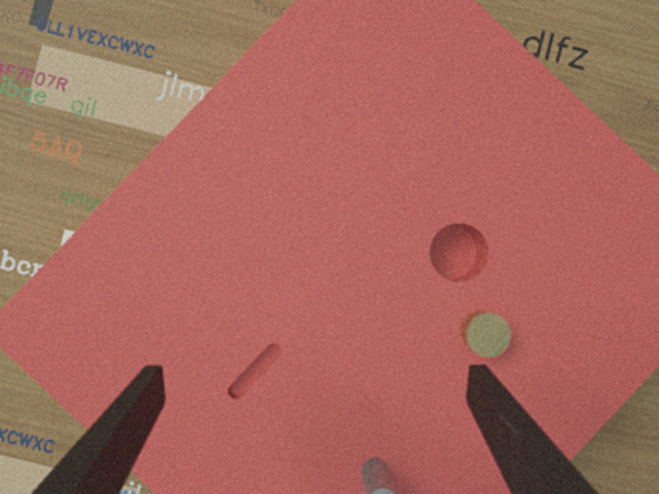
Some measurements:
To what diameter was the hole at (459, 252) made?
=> 20 millimetres
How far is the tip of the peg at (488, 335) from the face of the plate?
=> 7 millimetres
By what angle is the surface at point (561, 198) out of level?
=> 0 deg
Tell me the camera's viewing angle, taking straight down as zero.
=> 1 deg
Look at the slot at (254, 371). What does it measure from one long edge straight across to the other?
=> 5 millimetres
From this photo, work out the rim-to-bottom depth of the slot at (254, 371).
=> 4 millimetres
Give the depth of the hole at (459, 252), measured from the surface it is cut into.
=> 12 millimetres
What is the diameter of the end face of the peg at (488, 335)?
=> 14 millimetres
